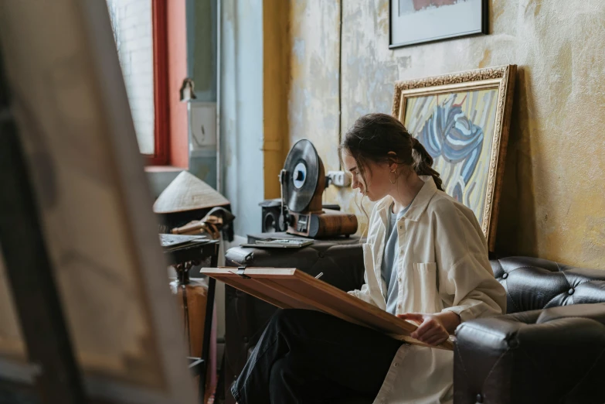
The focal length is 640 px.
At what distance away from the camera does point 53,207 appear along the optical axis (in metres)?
0.42

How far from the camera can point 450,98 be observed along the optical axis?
8.91ft

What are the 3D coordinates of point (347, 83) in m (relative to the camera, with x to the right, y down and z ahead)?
(0.25, -0.65, 3.54)

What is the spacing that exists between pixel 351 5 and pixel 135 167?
10.6 feet

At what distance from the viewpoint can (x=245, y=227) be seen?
4.33 meters

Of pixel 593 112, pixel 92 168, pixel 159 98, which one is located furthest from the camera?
pixel 159 98

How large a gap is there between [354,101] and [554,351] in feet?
7.44

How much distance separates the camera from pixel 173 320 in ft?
1.42

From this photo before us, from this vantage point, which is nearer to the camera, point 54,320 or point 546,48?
point 54,320

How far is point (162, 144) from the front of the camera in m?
4.92

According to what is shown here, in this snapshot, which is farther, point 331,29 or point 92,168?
point 331,29

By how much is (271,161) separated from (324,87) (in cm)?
65

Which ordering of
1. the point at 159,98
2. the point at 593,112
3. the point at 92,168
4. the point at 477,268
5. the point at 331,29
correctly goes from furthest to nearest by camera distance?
the point at 159,98 → the point at 331,29 → the point at 593,112 → the point at 477,268 → the point at 92,168

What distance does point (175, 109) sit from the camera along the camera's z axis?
4.80m

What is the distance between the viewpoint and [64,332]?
42 centimetres

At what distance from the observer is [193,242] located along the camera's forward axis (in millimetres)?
2918

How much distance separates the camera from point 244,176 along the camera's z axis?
4293mm

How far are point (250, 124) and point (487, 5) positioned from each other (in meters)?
1.98

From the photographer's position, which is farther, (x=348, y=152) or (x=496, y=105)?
(x=496, y=105)

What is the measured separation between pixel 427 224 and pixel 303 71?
221cm

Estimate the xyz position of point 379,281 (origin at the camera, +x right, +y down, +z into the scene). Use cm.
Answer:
(26, 27, 219)

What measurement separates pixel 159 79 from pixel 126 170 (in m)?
4.65

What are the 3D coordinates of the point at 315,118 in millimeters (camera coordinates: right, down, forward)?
(78, -498, 3820)
